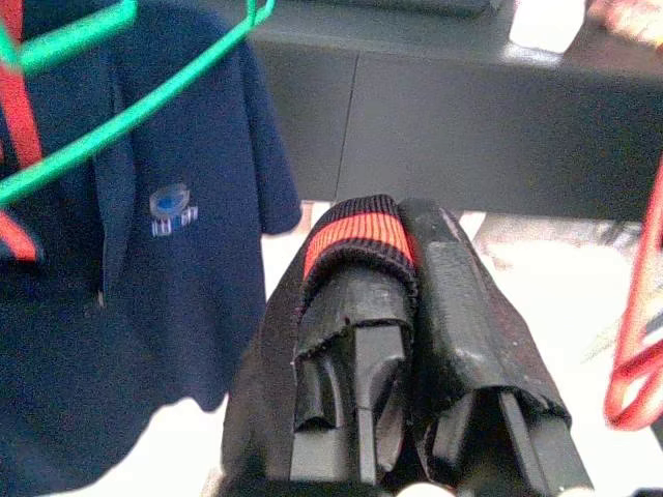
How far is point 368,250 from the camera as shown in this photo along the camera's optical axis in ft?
0.199

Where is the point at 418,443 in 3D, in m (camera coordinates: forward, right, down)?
(0.064, 0.013, 0.031)

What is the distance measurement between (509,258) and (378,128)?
60.5 centimetres

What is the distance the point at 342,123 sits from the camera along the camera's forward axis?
68.3 centimetres

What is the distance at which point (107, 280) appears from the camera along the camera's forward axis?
0.320 metres

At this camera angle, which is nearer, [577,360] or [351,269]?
[351,269]

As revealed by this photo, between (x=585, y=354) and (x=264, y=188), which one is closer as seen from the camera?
(x=264, y=188)

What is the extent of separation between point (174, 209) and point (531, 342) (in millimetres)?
326

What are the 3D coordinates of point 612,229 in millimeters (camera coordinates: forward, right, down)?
(1225, 823, -40)

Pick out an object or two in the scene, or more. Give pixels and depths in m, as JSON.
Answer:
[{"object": "red-striped cuff", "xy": [353, 237], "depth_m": 0.063}]

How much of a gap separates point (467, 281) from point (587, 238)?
1328 mm

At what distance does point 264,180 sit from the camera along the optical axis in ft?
1.315

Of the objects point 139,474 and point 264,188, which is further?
point 139,474

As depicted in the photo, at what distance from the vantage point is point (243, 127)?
1.107ft

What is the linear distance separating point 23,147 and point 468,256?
9.34 inches

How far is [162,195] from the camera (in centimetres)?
32.7

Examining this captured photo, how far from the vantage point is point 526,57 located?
64.5 centimetres

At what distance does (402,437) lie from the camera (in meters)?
0.064
